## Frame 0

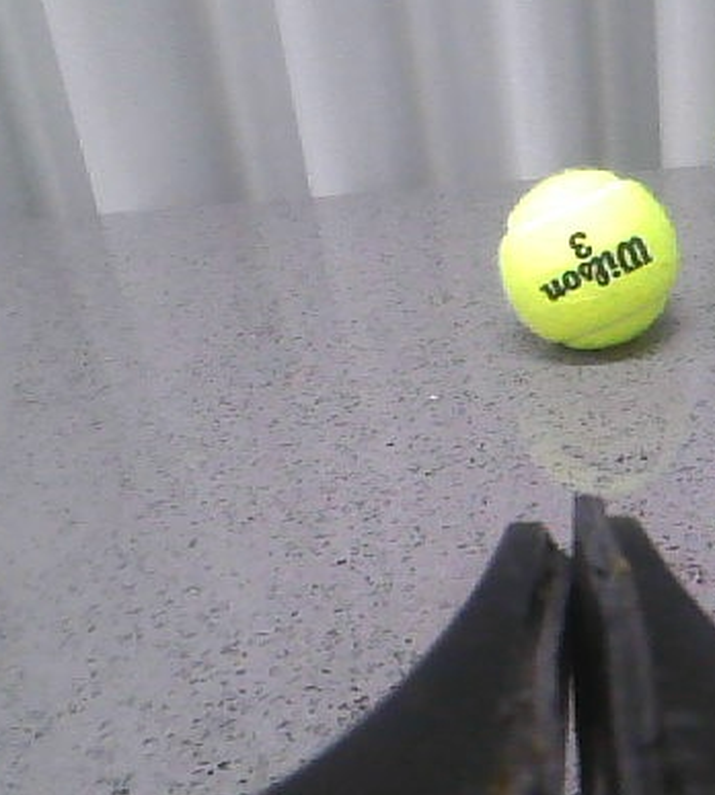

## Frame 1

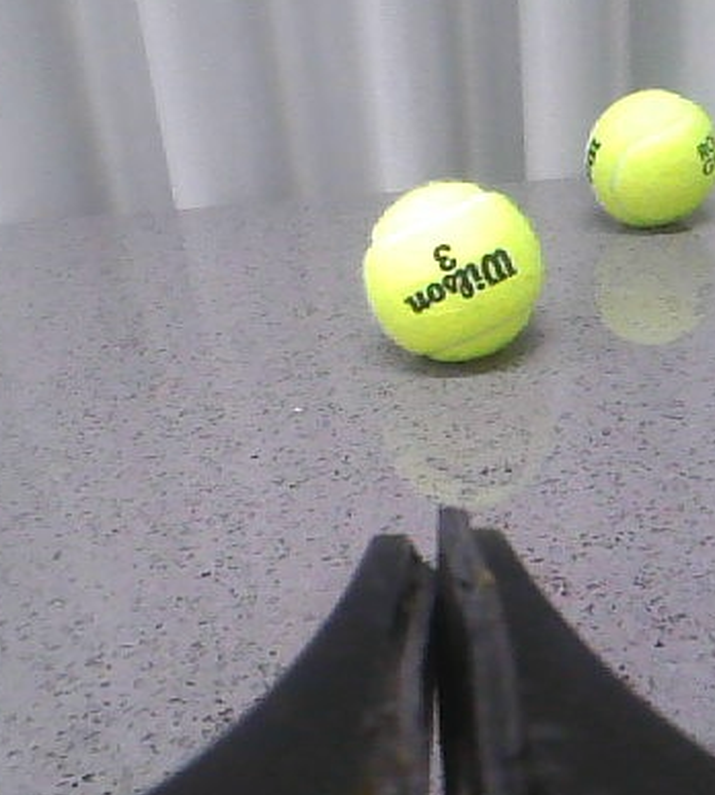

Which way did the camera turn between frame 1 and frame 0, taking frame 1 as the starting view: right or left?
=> left
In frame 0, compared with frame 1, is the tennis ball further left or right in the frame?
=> right
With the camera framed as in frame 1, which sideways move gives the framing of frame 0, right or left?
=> left
